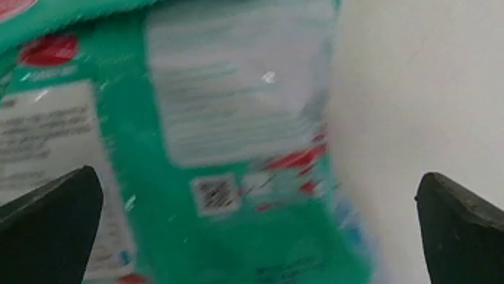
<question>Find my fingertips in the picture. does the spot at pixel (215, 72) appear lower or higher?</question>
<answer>higher</answer>
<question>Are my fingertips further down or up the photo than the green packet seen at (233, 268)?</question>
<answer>up</answer>
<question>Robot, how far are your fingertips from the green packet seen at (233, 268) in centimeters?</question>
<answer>3.5 cm</answer>
